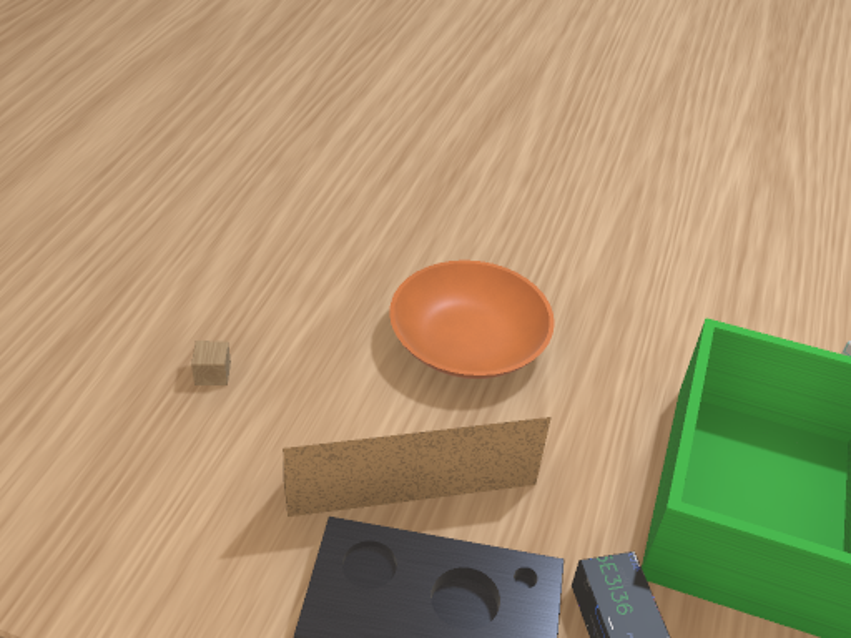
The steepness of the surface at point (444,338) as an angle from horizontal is 0°.
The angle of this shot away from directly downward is 46°.
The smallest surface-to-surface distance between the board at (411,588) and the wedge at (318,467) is 0.6 in.
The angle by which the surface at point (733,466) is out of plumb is 90°.
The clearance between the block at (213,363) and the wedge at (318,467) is 3.1 in.
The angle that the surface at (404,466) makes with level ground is 90°.
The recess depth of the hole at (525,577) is 0.3 in.
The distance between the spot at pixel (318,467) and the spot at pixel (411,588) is 3.0 in.
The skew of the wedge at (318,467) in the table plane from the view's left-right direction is 11°.
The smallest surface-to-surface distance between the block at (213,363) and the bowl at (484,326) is 3.9 in.
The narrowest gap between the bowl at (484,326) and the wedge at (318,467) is 1.8 in.
